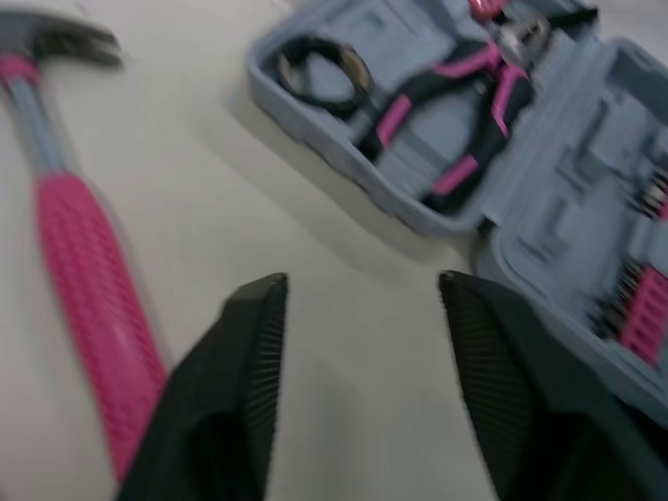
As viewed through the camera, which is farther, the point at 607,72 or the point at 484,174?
the point at 607,72

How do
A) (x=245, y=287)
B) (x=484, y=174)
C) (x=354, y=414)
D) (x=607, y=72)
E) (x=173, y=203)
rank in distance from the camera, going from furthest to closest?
(x=607, y=72) > (x=484, y=174) > (x=173, y=203) > (x=354, y=414) > (x=245, y=287)

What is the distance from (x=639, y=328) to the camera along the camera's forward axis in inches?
6.57

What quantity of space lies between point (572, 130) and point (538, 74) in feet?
0.128

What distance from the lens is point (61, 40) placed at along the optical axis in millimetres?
160

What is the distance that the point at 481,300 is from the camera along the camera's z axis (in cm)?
7.7

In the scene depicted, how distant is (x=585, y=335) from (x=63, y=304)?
185mm

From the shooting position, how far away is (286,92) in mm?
169

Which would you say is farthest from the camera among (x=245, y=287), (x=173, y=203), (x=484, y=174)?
(x=484, y=174)

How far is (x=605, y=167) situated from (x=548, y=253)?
0.215ft

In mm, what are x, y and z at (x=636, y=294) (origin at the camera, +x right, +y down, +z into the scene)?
(133, 18, 176)

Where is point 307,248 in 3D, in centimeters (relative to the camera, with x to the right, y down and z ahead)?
(-1.0, -0.2, 15.9)

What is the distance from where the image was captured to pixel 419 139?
0.180 m

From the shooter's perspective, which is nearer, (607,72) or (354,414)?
(354,414)

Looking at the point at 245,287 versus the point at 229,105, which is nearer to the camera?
the point at 245,287

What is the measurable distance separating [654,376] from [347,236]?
0.419ft

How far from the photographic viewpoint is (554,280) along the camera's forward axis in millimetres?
167

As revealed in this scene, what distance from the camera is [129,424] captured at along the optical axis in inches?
4.67

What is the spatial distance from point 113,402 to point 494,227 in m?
0.152

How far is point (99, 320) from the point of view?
12.7 centimetres

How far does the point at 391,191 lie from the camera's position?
0.526ft

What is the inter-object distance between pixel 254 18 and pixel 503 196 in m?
0.146

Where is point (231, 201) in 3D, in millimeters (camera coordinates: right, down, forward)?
(-40, -20, 160)
